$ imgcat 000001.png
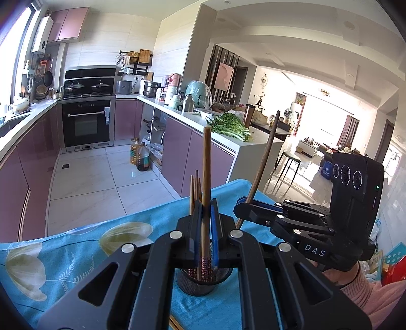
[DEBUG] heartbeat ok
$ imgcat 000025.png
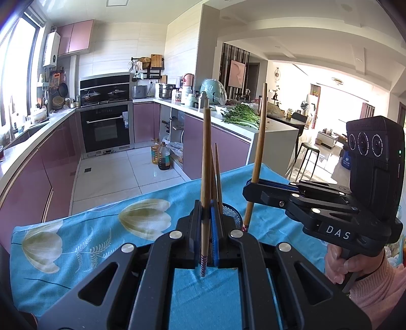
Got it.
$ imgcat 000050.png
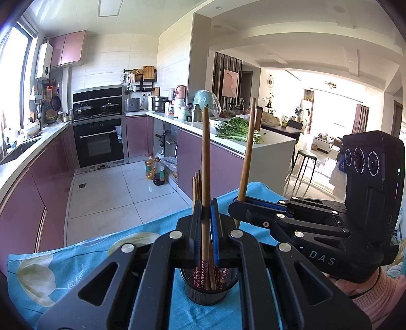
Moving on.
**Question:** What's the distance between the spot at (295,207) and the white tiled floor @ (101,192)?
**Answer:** Approximately 1.9 m

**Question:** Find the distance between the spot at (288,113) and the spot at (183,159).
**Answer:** Approximately 5.0 m

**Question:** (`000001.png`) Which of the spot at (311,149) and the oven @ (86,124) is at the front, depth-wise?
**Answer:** The oven @ (86,124)

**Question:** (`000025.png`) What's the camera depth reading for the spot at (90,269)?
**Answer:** Approximately 0.2 m

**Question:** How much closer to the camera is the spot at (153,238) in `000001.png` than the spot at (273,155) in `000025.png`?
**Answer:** 0.6 m

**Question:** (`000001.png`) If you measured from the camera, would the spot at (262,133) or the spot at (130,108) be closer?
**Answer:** The spot at (262,133)

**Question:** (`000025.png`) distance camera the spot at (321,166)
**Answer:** Approximately 2.9 m

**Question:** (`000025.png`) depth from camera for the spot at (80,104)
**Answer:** Approximately 1.7 m

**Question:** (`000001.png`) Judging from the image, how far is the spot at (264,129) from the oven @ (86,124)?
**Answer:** Approximately 2.5 m

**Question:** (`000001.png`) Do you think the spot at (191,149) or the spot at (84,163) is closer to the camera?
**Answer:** The spot at (191,149)

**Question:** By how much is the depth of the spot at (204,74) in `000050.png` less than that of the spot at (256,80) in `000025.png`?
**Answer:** 2.1 m

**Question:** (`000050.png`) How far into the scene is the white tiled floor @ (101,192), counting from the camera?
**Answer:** Approximately 1.5 m

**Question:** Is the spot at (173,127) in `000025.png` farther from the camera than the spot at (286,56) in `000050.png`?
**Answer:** No

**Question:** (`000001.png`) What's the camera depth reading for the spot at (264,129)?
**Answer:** Approximately 2.0 m

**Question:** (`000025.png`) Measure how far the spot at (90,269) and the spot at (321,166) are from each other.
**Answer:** Approximately 3.9 m

